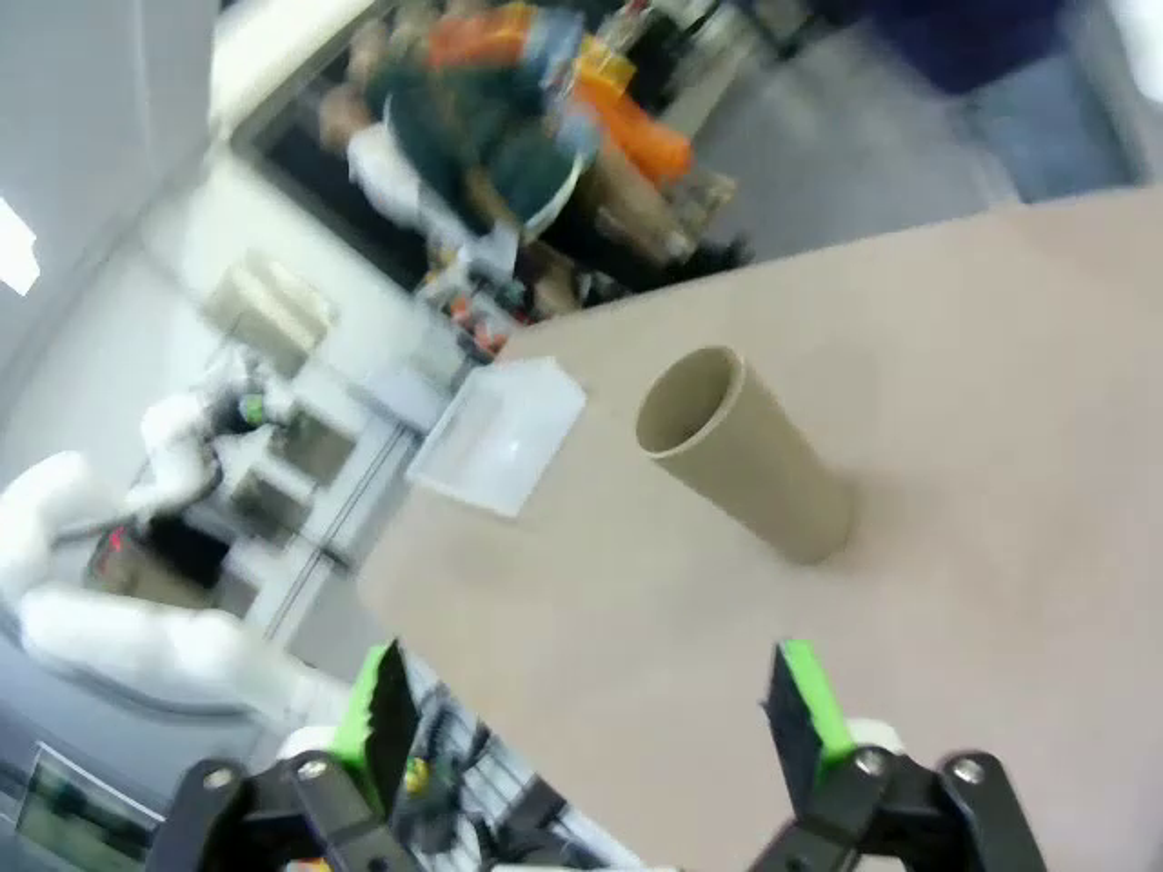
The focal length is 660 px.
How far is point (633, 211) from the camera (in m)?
2.457
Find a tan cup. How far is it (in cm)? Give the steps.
Pixel: (753, 464)
Endpoints: (711, 500), (789, 422)
Apparent size = √((789 − 711)² + (500 − 422)²) = 110 px
Physical size ≈ 6.9 cm
Distance from the camera = focal length × physical size / apparent size = 660 × 6.9 / 110 = 41.4 cm
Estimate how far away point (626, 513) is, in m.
0.662
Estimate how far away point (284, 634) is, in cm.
398.6
